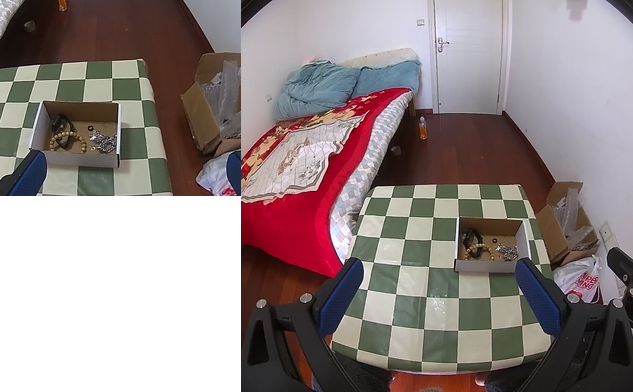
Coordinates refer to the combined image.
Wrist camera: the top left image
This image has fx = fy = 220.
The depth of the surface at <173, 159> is 931 mm.
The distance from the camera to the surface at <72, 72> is 632 mm.
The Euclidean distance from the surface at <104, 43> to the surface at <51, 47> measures 368 mm.
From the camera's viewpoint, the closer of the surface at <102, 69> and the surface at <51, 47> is the surface at <102, 69>.
